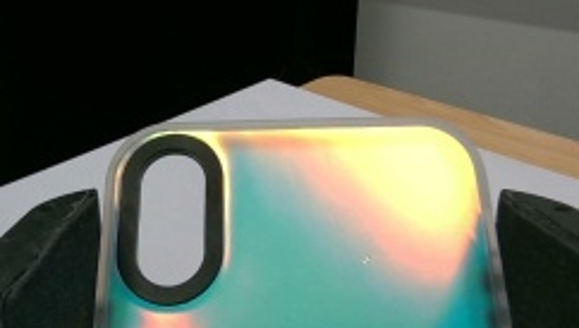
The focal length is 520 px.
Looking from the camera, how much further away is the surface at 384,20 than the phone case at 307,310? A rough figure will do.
approx. 1593 millimetres

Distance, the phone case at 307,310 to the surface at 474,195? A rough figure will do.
approx. 38 millimetres

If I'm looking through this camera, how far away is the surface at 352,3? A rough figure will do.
approx. 1420 millimetres

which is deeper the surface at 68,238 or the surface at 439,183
the surface at 439,183

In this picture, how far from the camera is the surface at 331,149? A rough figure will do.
approx. 100 millimetres

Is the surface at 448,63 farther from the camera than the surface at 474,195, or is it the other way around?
the surface at 448,63

